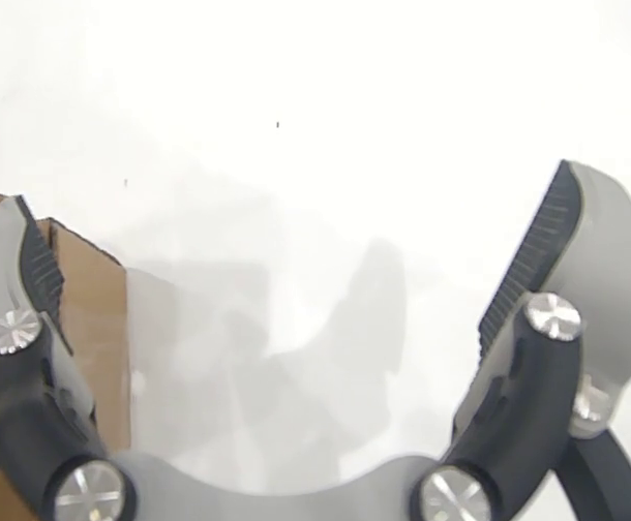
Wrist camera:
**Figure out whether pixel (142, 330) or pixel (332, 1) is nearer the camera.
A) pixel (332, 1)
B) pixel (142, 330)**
B) pixel (142, 330)

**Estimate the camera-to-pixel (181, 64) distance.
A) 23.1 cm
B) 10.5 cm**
A) 23.1 cm

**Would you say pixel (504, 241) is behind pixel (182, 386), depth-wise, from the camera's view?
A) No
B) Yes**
B) Yes

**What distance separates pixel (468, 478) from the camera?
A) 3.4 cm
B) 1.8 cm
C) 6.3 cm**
C) 6.3 cm

